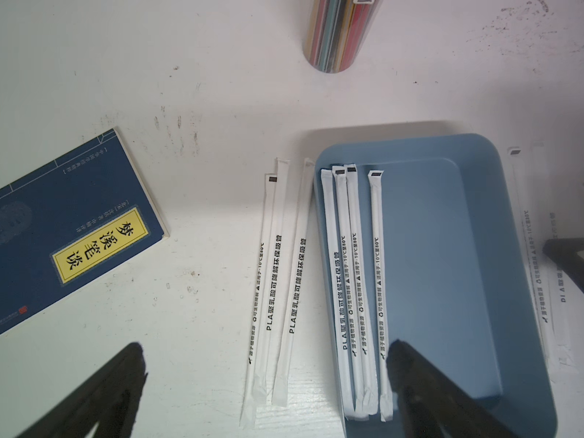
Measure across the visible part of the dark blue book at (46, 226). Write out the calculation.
True size ≈ 13.2 cm
Opposite edges: (20, 177), (79, 288)
Size in the image = √((79 - 20)² + (288 - 177)²) = 126 px
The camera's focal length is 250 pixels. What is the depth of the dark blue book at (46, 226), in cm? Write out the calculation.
Distance = focal length × true size / size in the image = 250 × 13.2 / 126 = 26.2 cm
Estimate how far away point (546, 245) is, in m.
0.271
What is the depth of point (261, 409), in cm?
24.0
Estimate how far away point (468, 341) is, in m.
0.253
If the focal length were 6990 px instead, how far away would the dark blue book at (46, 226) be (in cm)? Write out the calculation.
Distance = focal length × true size / size in the image = 6990 × 13.2 / 126 = 732.3 cm
